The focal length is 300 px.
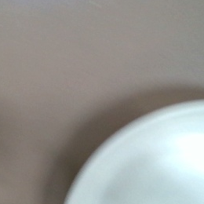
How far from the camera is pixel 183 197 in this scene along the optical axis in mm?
238

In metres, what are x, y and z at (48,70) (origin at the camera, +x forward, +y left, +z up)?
(0.207, 0.036, 0.021)

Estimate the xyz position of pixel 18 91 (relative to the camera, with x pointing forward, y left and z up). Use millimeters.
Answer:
(207, 58, 7)

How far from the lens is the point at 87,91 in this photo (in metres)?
0.214

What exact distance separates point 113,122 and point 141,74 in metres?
0.039

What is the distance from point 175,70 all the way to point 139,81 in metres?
0.026

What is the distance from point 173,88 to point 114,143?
0.195 ft

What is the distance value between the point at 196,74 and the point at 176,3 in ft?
0.163

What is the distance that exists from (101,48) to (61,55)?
0.027 m

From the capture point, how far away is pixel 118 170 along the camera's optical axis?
220 millimetres

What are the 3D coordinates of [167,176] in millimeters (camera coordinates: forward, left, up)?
(231, -49, -57)

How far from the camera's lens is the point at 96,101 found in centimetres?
21.6

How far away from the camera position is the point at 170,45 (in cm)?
21.6

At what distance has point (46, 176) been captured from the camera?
0.728 feet

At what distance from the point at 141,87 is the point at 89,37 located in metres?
0.050

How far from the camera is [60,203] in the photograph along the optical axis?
228 mm

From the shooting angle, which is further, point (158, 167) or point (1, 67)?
point (158, 167)

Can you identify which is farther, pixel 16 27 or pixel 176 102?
pixel 176 102

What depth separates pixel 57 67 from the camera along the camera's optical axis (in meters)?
0.207

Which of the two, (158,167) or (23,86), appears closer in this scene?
(23,86)

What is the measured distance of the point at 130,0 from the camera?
0.676 feet
